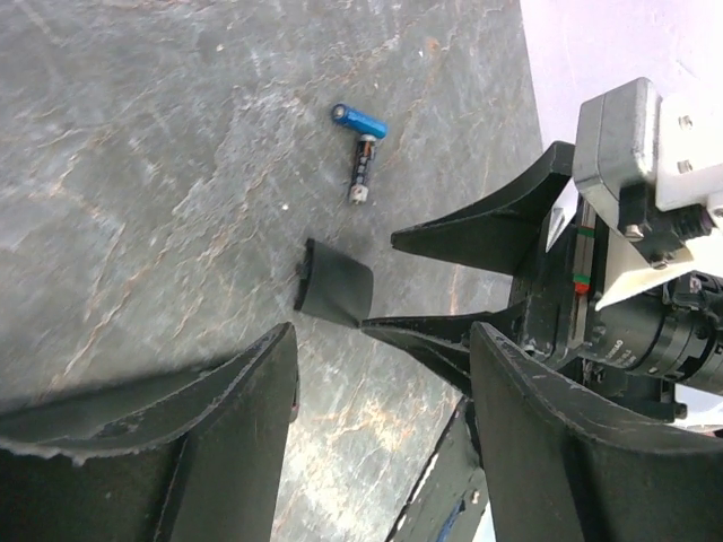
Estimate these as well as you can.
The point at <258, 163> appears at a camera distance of 23.1 centimetres.
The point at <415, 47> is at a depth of 35.2 centimetres.
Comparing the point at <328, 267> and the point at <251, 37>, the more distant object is the point at <328, 267>.
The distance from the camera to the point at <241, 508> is 8.7 centimetres.
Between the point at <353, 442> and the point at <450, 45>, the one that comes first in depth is the point at <353, 442>.
